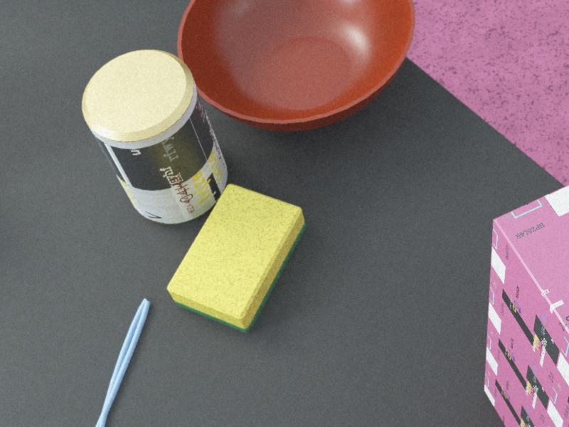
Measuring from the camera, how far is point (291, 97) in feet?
2.35

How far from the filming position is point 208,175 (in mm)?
650

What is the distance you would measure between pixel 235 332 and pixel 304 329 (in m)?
0.05

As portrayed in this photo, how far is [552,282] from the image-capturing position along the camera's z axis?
1.262 feet

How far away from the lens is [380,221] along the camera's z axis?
2.137ft

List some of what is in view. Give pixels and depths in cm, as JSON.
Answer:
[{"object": "can", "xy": [156, 135], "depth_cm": 58.7}, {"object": "sponge", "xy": [237, 257], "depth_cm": 62.5}]

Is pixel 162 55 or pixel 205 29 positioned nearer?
pixel 162 55

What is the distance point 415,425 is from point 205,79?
29.5 cm

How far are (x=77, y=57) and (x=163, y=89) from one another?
20.8cm

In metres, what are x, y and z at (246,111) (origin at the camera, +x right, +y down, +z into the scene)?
(-0.028, -0.076, 0.700)

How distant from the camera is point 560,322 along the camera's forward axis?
378 millimetres

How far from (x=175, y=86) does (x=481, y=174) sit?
8.72 inches

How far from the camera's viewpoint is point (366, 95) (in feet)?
2.10

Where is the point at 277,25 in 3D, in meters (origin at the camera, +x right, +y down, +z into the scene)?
(-0.006, -0.148, 0.748)

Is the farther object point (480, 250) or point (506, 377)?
point (480, 250)

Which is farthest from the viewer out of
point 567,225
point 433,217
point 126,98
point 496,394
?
point 433,217

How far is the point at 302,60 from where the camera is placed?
28.82 inches

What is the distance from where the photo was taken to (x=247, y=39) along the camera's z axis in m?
0.74
